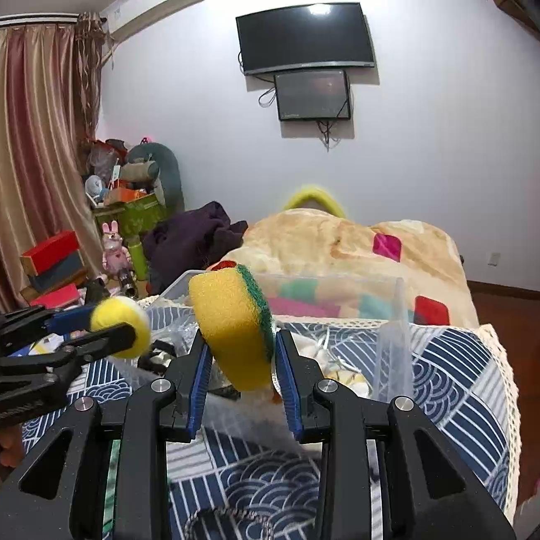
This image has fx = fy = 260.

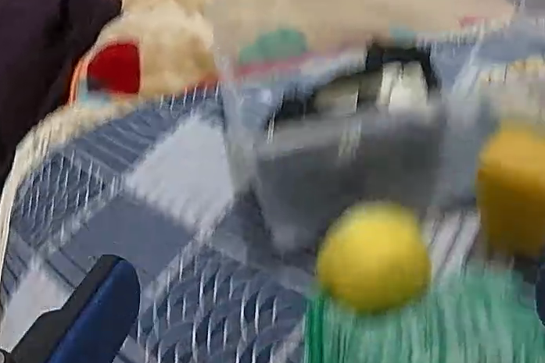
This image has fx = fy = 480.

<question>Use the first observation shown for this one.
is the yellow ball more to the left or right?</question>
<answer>left</answer>
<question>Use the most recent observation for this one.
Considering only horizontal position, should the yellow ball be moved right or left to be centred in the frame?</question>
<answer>left</answer>
